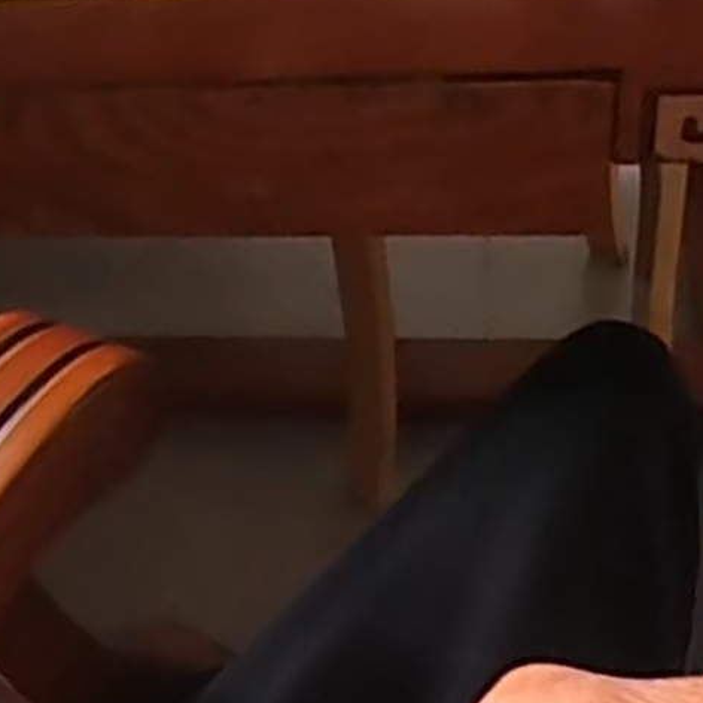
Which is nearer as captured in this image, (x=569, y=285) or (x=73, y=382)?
(x=73, y=382)

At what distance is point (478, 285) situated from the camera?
4.320 feet

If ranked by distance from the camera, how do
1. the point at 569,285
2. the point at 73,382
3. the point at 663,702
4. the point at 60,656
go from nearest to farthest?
the point at 663,702
the point at 73,382
the point at 60,656
the point at 569,285

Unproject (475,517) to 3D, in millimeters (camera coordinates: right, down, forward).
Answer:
(53, 70, 510)

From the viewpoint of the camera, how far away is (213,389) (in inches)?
38.17

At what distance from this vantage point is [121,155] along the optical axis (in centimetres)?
47.4

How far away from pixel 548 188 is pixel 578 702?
0.286 m

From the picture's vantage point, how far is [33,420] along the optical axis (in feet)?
1.189

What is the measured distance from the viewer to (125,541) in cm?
97.5

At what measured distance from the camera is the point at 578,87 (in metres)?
0.430

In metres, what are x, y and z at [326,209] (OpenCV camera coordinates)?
(-0.010, -0.059, 0.477)

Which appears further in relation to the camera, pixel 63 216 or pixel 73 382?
pixel 63 216

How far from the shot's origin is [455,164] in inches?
17.85

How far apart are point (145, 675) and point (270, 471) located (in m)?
0.568

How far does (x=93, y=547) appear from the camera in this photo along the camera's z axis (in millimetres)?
953

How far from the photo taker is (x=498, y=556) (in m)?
0.481

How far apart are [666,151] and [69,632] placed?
0.290 m

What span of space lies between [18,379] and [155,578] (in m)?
0.652

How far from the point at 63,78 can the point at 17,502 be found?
0.569ft

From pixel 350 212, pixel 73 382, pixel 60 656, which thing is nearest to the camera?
pixel 73 382

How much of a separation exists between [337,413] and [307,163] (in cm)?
59.6

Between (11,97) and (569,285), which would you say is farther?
(569,285)

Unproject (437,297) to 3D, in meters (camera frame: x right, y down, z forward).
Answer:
(0.096, -0.062, 1.309)
